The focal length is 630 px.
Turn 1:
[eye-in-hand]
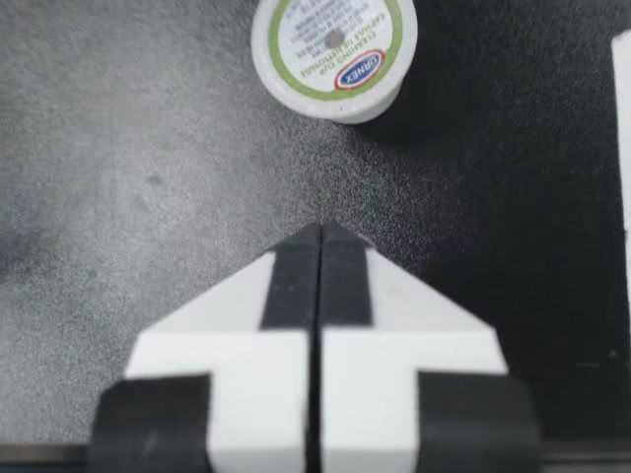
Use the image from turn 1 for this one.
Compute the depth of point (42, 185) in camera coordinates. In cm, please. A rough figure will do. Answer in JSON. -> {"result_cm": 25}
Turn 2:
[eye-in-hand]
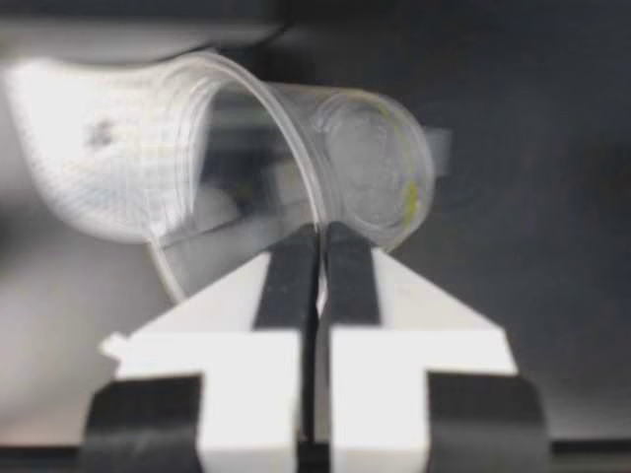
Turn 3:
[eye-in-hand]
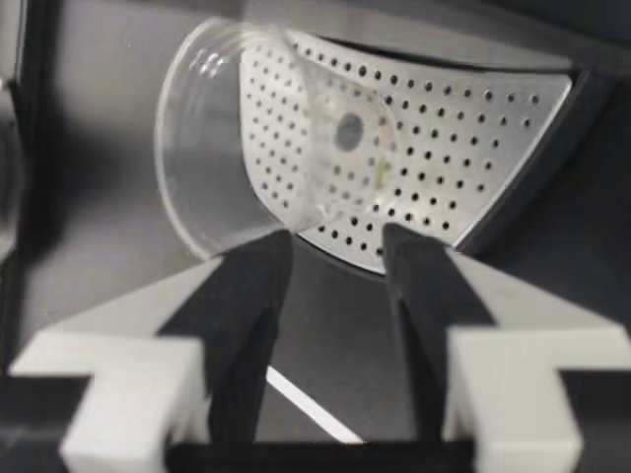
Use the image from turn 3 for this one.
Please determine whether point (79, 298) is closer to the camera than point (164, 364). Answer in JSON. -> {"result": false}
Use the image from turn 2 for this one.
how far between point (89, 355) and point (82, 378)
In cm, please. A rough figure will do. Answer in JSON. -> {"result_cm": 3}
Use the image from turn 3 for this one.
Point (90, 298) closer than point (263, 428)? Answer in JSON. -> {"result": false}
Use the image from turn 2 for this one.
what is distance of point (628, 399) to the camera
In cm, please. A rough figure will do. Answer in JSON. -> {"result_cm": 21}
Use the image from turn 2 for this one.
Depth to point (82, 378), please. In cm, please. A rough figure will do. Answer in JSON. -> {"result_cm": 47}
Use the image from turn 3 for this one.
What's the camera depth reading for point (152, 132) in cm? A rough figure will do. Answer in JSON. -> {"result_cm": 45}
